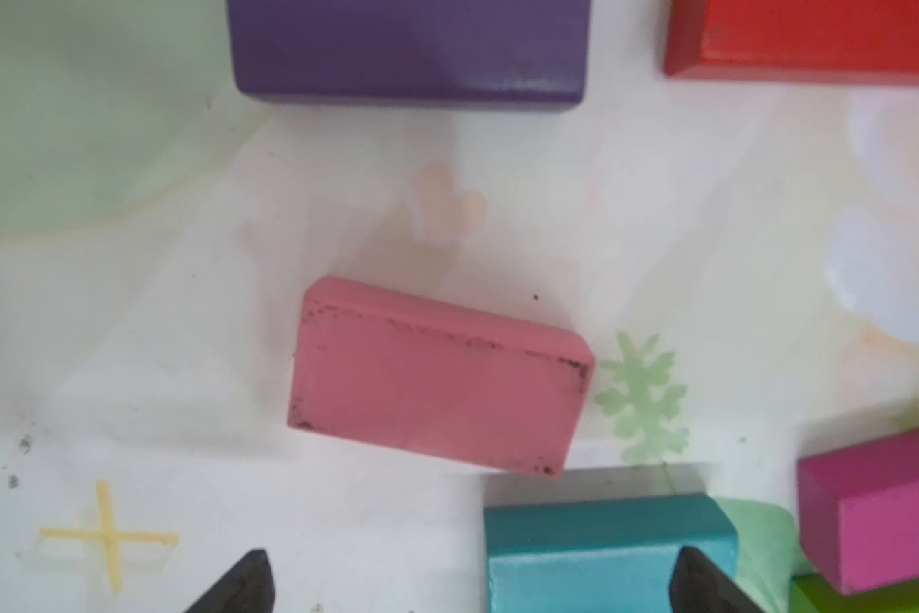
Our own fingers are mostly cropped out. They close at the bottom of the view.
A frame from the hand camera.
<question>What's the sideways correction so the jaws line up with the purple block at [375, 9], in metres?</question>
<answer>0.017 metres to the left</answer>
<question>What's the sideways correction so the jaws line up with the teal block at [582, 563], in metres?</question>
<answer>0.025 metres to the right</answer>
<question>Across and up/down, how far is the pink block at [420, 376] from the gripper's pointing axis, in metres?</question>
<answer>0.012 metres to the left, 0.035 metres up</answer>
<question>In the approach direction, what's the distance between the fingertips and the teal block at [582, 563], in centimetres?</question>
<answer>1.1 centimetres</answer>
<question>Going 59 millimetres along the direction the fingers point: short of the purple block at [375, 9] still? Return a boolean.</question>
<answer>false</answer>
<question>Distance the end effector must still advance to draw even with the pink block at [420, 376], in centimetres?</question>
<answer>1.7 centimetres</answer>
